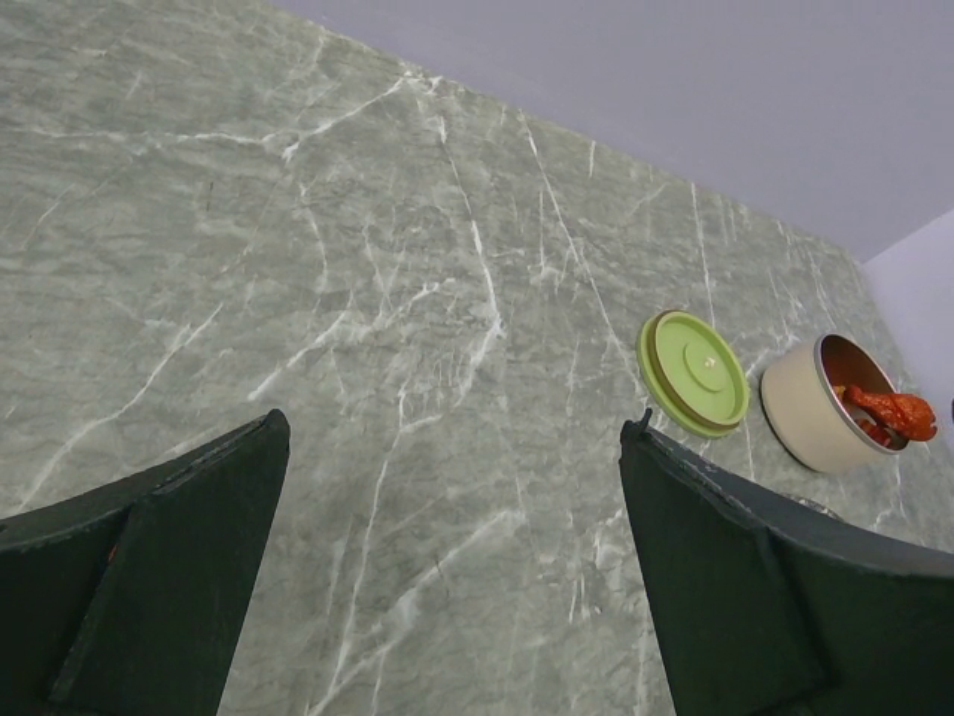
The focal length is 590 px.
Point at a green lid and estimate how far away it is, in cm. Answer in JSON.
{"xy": [693, 376], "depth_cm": 47.6}
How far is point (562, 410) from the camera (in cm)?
40.1
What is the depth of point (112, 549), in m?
0.08
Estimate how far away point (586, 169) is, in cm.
56.8
